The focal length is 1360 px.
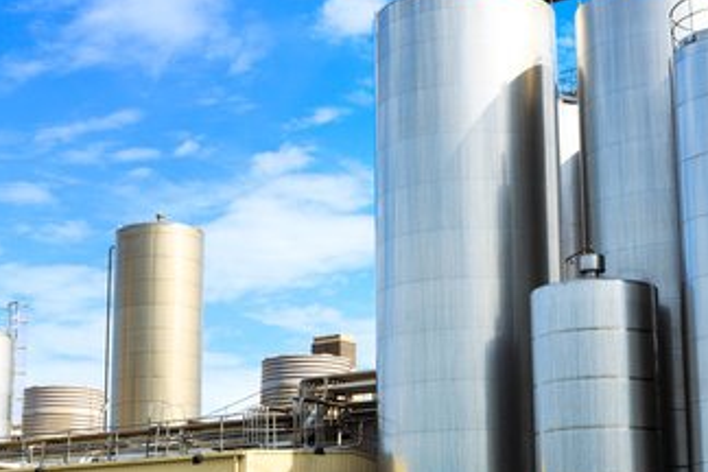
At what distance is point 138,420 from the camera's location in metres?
55.2

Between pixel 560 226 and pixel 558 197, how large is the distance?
6.48 feet

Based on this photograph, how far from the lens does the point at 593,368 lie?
34.9 metres

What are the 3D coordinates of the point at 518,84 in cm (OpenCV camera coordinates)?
(492, -454, 4138)

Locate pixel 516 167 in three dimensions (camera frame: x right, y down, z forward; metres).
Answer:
(4.77, -2.02, 40.54)

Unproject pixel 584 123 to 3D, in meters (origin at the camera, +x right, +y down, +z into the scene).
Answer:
(6.99, -3.41, 42.09)

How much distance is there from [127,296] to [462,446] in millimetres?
22767

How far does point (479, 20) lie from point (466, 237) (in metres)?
6.66

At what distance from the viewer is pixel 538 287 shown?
3878 cm

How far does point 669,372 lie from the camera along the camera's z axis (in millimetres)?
37022

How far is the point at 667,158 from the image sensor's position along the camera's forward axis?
1563 inches

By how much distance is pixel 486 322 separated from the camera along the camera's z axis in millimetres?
38882

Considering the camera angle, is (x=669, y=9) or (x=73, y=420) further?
(x=73, y=420)

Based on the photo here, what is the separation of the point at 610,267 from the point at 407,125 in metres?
7.27

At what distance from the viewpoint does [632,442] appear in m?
34.6

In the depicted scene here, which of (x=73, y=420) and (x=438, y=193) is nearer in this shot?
(x=438, y=193)

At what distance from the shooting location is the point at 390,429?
39.1 m

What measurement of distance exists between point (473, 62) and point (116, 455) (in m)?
19.0

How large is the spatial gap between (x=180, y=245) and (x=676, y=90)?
25436 mm

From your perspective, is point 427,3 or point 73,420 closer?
point 427,3

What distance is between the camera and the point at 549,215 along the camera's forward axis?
41664mm
